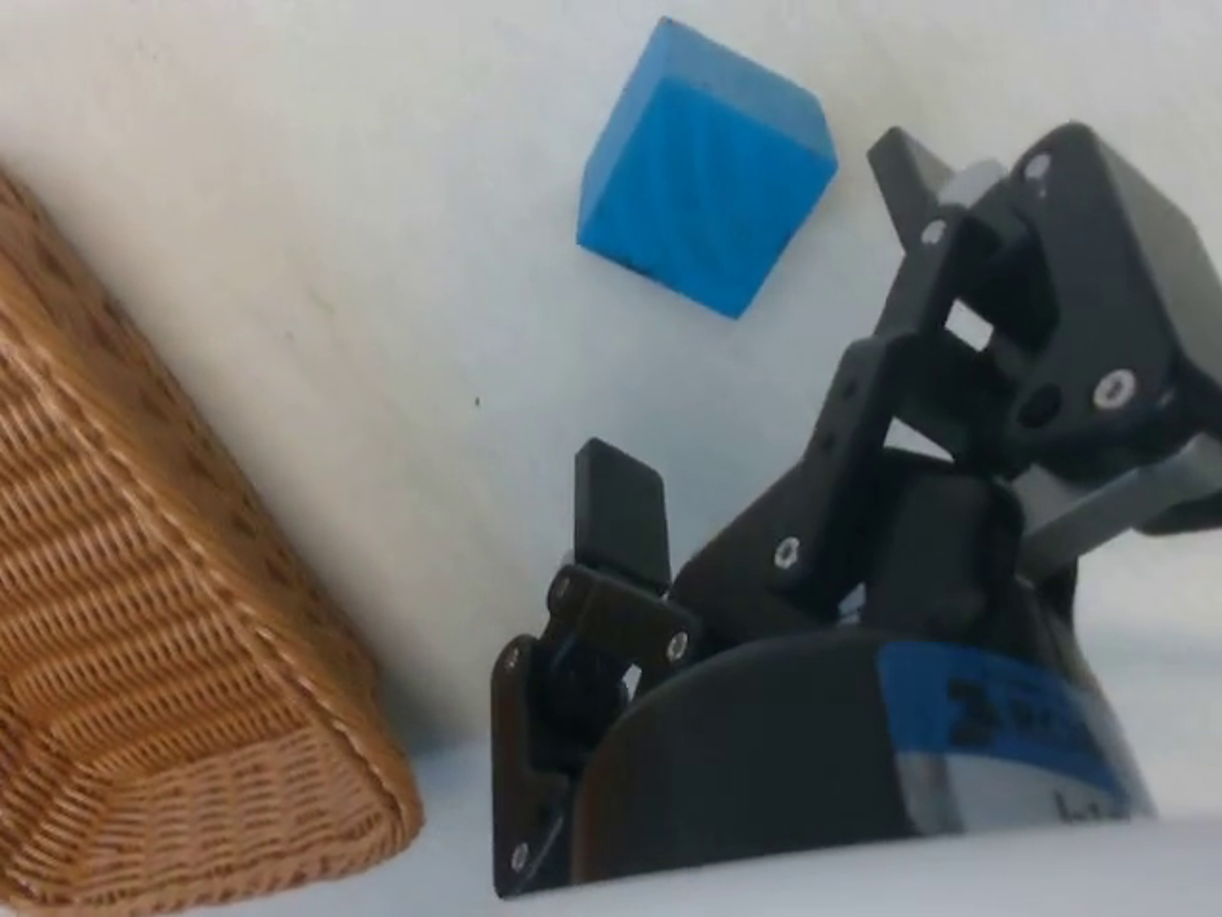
Side to side, the width of the blue cube is about 6.0 cm.
The depth of the blue cube is 28.4 cm.
